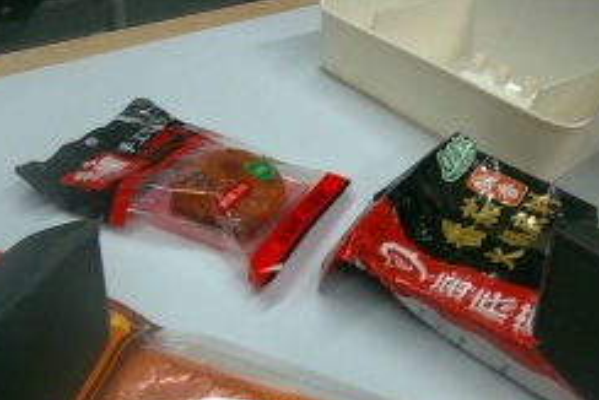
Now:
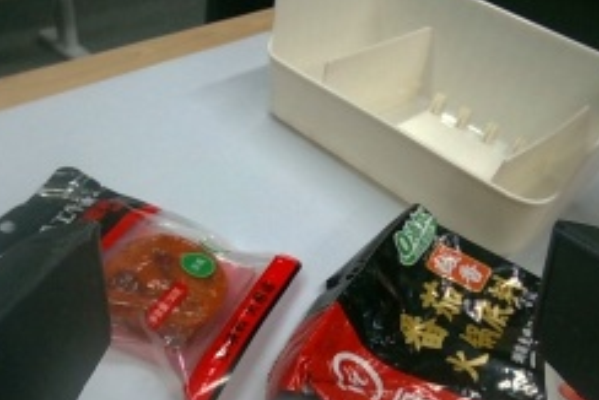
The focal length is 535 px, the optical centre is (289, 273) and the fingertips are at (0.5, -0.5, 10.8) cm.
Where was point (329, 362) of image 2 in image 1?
[379, 246]
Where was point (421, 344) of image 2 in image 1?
[461, 244]
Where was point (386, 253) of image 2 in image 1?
[429, 172]
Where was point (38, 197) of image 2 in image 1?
[117, 122]
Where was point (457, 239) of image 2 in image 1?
[496, 162]
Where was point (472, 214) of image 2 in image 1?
[510, 142]
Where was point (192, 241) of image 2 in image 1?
[255, 155]
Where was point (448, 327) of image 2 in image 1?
[486, 231]
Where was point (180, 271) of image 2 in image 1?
[245, 173]
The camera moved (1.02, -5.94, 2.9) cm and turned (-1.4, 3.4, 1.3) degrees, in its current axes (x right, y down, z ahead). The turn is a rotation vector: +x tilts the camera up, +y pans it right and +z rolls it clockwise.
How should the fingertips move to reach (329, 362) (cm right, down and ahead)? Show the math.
Same point in image 1: (379, 246)
Lens distortion: small
With the camera's turn undone = (379, 246) rotated by (1.4, -3.4, -1.3) degrees = (346, 231)
Shift in y = 231 - 362 = -131 px
Pixels from centre = 231 - 273 = -42 px
Depth = (focal length * move down - pixels from centre * move ahead) / shift = (535 * (-5.94) - (-42) * 2.9) / (-131) = (-3177.9 - (-121.8)) / (-131) = -3056.1 / (-131) = 23.3 cm
Right of the camera = (x - centre x) * depth / focal length = (329 - 289) * 23.3 / 535 = 1.7 cm
Down from the camera = (y - centre y) * depth / focal length = (362 - 273) * 23.3 / 535 = 3.9 cm
From the fingertips = (right, down, depth) - fingertips = (1.7, 3.9, 23.3) - (0.5, -0.5, 10.8) = (1.2, 4.4, 12.5) cm
Between the fingers? no
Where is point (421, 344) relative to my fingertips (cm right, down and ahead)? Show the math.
Same point in image 1: (461, 244)
Lens distortion: small
With the camera's turn undone = (461, 244) rotated by (1.4, -3.4, -1.3) degrees = (426, 228)
Shift in y = 228 - 344 = -116 px
Pixels from centre = 228 - 273 = -45 px
Depth = (focal length * move down - pixels from centre * move ahead) / shift = (535 * (-5.94) - (-45) * 2.9) / (-116) = (-3177.9 - (-130.5)) / (-116) = -3047.4 / (-116) = 26.3 cm
Right of the camera = (x - centre x) * depth / focal length = (421 - 289) * 26.3 / 535 = 6.5 cm
Down from the camera = (y - centre y) * depth / focal length = (344 - 273) * 26.3 / 535 = 3.5 cm
From the fingertips = (right, down, depth) - fingertips = (6.5, 3.5, 26.3) - (0.5, -0.5, 10.8) = (6.0, 4.0, 15.5) cm
Between the fingers? no
